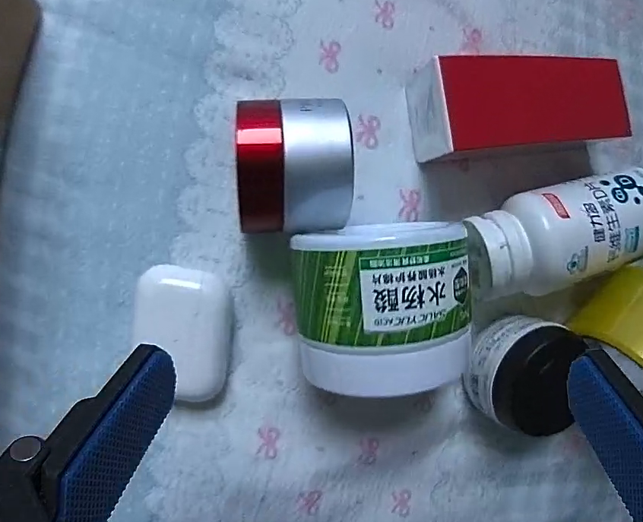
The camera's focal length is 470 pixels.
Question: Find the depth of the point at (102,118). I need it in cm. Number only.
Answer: 18.6

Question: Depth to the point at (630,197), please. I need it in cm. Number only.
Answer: 17.6

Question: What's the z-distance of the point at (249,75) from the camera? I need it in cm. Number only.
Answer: 19.3

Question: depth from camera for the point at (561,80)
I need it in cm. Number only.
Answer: 17.4

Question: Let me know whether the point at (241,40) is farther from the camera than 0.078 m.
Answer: yes

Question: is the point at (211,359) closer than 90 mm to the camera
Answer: no

